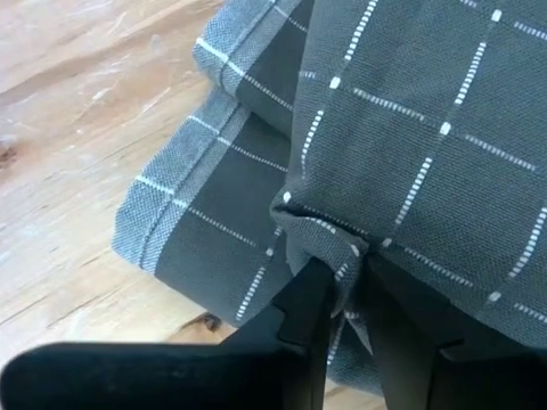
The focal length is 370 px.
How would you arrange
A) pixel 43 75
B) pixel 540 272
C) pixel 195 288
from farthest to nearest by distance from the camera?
pixel 43 75
pixel 195 288
pixel 540 272

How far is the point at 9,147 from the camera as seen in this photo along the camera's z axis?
0.170 metres

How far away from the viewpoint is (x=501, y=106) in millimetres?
100

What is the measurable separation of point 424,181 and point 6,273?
16.1 cm

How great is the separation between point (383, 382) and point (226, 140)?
0.096 metres

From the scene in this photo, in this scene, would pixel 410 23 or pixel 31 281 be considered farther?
pixel 31 281

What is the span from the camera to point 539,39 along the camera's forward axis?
0.103 m

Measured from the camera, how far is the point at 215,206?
0.128m

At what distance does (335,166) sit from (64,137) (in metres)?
0.126

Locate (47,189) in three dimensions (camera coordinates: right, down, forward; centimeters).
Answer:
(-9.4, -0.6, 16.1)

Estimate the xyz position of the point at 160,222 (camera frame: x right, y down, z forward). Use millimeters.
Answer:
(-38, 6, 127)

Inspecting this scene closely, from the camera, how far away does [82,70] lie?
0.575 feet

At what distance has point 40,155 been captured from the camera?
0.166 meters

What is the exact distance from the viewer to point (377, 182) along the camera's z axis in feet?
0.336

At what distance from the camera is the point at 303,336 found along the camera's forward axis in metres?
0.060

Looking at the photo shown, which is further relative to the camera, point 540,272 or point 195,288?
point 195,288

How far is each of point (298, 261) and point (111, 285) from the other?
8.3cm

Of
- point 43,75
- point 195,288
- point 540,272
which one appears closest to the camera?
point 540,272

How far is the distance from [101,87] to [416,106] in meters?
0.138

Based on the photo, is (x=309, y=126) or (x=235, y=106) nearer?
(x=309, y=126)

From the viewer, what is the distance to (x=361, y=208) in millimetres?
103

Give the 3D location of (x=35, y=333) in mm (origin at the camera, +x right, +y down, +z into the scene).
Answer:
(-90, 49, 145)

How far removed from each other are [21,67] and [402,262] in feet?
0.626
